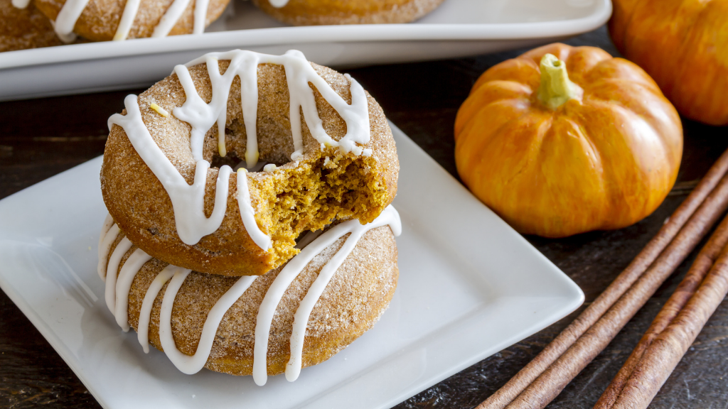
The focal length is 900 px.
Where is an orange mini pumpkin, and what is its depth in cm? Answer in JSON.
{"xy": [569, 142], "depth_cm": 28.2}
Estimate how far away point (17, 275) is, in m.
0.269
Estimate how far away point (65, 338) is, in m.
0.254
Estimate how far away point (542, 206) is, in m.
0.289
